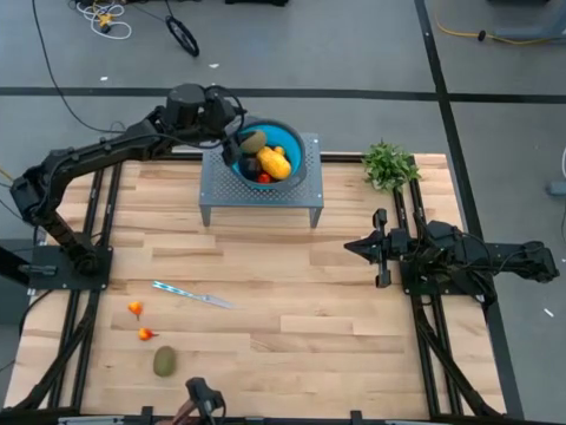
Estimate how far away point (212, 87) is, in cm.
84.6
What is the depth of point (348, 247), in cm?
87.7
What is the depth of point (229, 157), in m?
0.825
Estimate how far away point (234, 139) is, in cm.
83.9
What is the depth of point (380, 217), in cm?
87.2
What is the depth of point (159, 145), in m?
0.746
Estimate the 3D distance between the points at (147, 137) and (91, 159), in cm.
11.6
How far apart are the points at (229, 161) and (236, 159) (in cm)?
1.6
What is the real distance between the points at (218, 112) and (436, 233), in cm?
52.0
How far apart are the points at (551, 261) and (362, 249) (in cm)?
46.5
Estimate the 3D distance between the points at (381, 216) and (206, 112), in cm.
46.1
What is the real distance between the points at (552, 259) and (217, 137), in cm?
85.1
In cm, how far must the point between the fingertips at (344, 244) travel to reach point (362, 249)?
4.1
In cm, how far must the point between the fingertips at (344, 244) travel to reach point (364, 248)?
4.6
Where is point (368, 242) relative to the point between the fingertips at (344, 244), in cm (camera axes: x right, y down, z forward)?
5.2, -0.6, -1.2
